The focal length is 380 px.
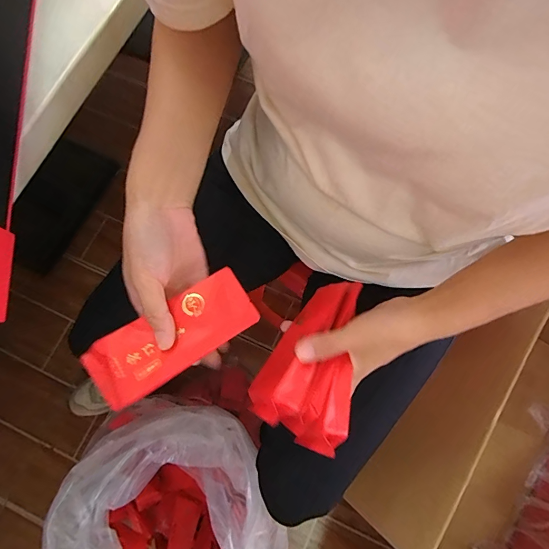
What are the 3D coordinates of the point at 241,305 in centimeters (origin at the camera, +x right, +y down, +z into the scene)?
(-2.8, 2.6, 31.9)

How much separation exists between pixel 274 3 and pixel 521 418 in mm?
1130

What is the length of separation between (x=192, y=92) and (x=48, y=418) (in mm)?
967

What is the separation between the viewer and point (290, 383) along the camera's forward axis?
1.019 ft

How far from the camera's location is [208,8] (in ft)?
0.88

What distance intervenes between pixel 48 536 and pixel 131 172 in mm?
495

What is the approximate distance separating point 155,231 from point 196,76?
136 mm

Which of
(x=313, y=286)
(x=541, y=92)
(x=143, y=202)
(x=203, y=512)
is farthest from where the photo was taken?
(x=203, y=512)

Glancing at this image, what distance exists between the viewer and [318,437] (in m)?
0.32

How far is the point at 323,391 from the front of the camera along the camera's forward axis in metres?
0.32

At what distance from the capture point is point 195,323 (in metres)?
0.32

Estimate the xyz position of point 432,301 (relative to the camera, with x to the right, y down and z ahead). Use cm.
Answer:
(14.0, 2.4, 33.2)

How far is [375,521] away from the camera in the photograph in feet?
2.08

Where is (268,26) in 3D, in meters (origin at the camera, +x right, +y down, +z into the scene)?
(-0.003, -0.137, 0.208)

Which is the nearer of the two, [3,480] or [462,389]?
[462,389]

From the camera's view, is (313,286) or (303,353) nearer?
(303,353)

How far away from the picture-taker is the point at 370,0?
7.13 inches

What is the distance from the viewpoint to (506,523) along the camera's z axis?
2.923ft

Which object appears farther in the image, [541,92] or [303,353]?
[303,353]

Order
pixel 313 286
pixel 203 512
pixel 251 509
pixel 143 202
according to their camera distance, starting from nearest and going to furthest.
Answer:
pixel 143 202
pixel 313 286
pixel 251 509
pixel 203 512

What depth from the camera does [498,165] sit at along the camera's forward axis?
21.1 centimetres

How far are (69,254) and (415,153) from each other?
3.475ft

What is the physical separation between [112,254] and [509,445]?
1.22 m
